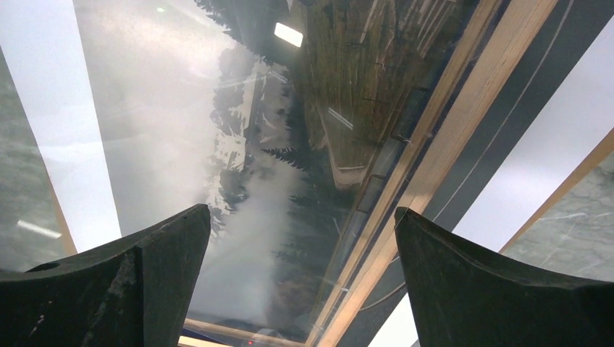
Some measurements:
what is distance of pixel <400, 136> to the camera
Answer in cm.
16.9 cm
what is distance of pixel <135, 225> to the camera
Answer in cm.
22.5 cm
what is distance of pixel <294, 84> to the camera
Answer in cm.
15.5 cm
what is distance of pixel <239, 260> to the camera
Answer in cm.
24.2 cm
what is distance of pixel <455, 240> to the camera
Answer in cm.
9.9 cm
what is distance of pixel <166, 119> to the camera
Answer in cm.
17.1 cm
